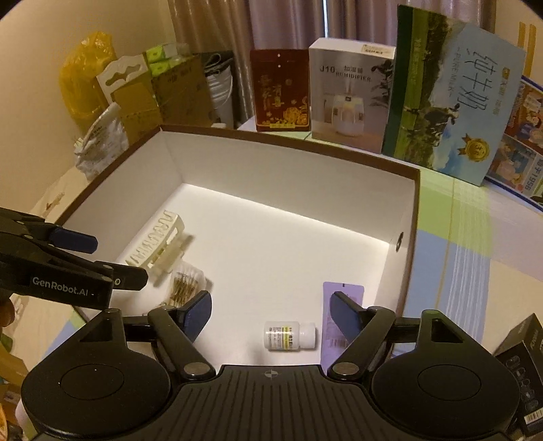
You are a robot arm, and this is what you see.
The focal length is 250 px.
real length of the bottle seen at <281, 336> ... 0.048 metres
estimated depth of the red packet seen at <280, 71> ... 0.378 metres
